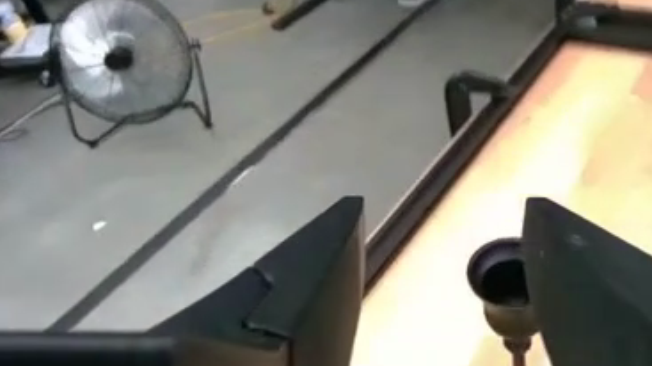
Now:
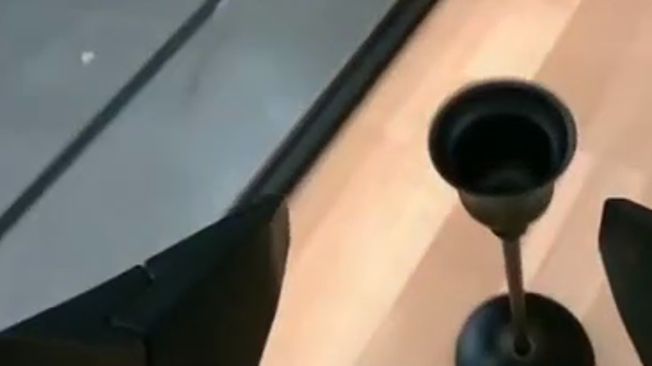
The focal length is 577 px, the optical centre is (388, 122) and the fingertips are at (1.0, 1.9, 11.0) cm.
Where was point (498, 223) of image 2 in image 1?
[511, 333]
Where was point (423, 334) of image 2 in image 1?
out of view
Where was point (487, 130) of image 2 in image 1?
[505, 272]
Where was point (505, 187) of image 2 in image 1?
[517, 309]
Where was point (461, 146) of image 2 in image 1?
[486, 280]
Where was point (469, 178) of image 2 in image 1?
[491, 297]
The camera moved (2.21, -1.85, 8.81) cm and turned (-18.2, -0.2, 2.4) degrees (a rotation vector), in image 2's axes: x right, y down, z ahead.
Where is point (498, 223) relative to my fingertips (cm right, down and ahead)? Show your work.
Match in image 1: (511, 333)
Lens distortion: small
Without the rotation = (511, 333) rotated by (18.2, 0.2, -2.4) degrees = (510, 136)
Disparity in y = 136 - 223 = -87 px
Pixels from centre = 136 - 122 = 14 px
Depth = (focal length · move down - pixels from centre · move ahead) / disparity = (577 · (-1.85) - 14 · 8.81) / (-87) = (-1067.45 - 123.34) / (-87) = -1190.79 / (-87) = 13.7 cm
Right of the camera = (x - centre x) · depth / focal length = (498 - 388) · 13.7 / 577 = 2.6 cm
Down from the camera = (y - centre y) · depth / focal length = (223 - 122) · 13.7 / 577 = 2.4 cm
Offset = (right, down, depth) - fingertips = (2.6, 2.4, 13.7) - (1.0, 1.9, 11.0) = (1.6, 0.5, 2.7) cm
If I closed now, would that point be between the fingertips? no
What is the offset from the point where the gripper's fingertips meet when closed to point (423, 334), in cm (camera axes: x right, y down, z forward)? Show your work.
Match in image 1: out of view, so can't triangulate
Depth ≈ 31.2 cm
Right of the camera = (x - centre x) · depth / focal length = (423 - 388) · 31.2 / 577 = 1.9 cm
Down from the camera = (y - centre y) · depth / focal length = (334 - 122) · 31.2 / 577 = 11.5 cm
Offset = (right, down, depth) - fingertips = (1.9, 11.5, 31.2) - (1.0, 1.9, 11.0) = (0.9, 9.6, 20.2) cm
If I closed now, would that point be between the fingertips? no
